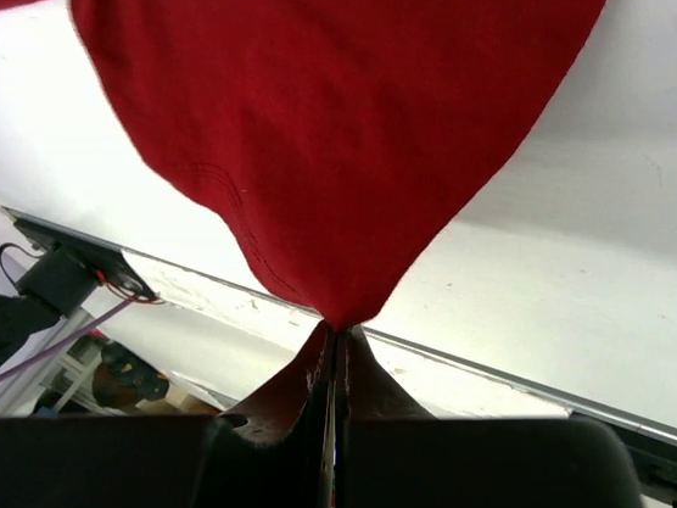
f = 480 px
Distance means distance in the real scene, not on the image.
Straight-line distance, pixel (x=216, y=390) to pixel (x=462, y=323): 74.1 centimetres.
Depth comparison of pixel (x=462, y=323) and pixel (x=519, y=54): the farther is pixel (x=462, y=323).
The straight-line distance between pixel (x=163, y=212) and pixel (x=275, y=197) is 17.7 centimetres.
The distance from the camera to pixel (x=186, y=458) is 3.2 centimetres.
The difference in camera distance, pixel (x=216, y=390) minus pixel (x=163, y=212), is 56.2 centimetres.
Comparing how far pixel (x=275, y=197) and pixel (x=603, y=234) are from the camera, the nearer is pixel (x=603, y=234).
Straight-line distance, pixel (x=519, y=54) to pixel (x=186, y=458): 13.2 centimetres.
